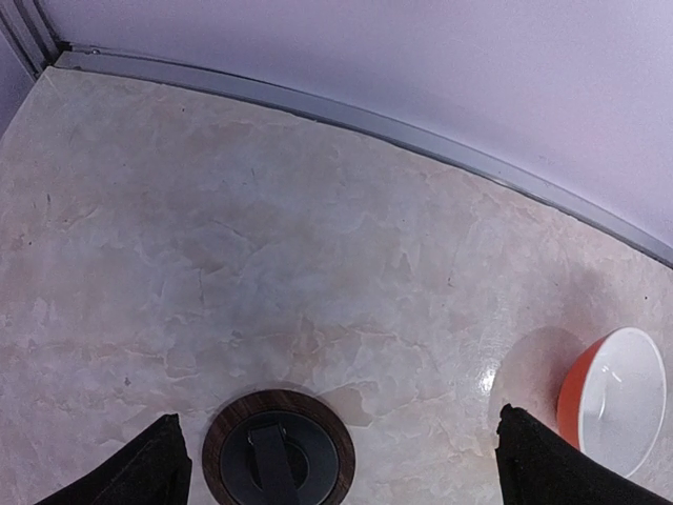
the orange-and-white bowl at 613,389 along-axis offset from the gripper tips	9.9 cm
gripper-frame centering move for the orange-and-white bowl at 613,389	right: 23.2 cm and down: 12.0 cm
